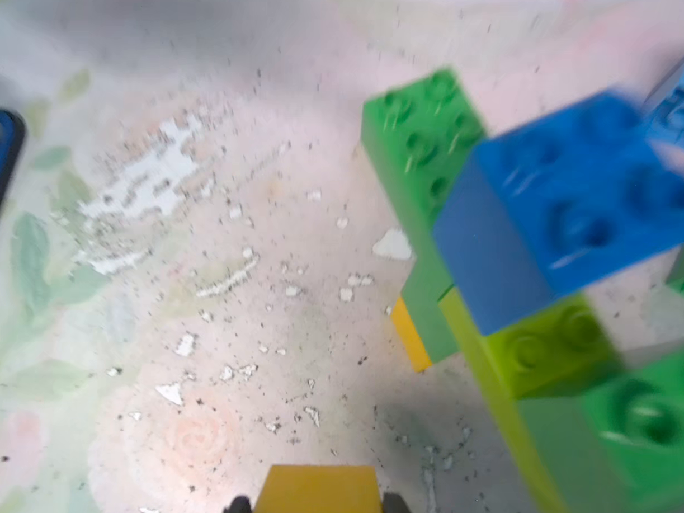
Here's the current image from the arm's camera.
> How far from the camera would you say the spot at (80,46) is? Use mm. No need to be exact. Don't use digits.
Two hundred sixty-nine millimetres.
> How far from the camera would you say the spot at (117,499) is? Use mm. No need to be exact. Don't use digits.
One hundred sixty-eight millimetres.
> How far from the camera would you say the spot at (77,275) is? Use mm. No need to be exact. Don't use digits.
Two hundred nine millimetres.
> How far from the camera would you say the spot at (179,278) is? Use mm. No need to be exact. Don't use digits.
Two hundred nine millimetres.
